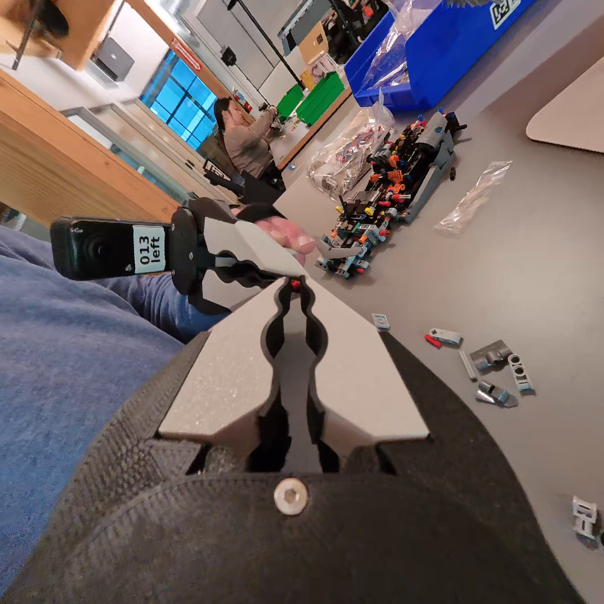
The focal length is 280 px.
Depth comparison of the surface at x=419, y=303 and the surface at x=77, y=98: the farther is the surface at x=77, y=98.
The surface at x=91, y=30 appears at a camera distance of 361 cm.
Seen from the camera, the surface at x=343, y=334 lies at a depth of 9 cm.
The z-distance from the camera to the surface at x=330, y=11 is 467 cm.
